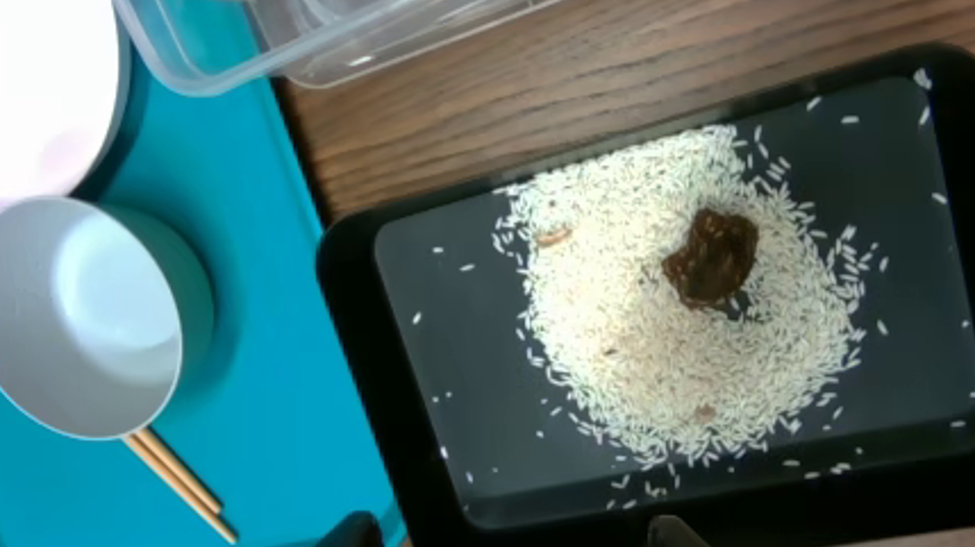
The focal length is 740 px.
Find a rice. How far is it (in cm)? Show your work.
Location: (739, 368)
Endpoints: (639, 147), (731, 453)
Apparent size = √((731 − 639)² + (453 − 147)²) = 320 px
Real size ≈ 14.6 cm
Depth = focal length × real size ÷ apparent size = 740 × 14.6 ÷ 320 = 33.8 cm
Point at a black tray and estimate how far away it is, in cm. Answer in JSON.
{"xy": [507, 493], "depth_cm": 37.1}
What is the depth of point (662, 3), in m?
0.303
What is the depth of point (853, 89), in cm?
29.3
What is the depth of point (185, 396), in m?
0.399
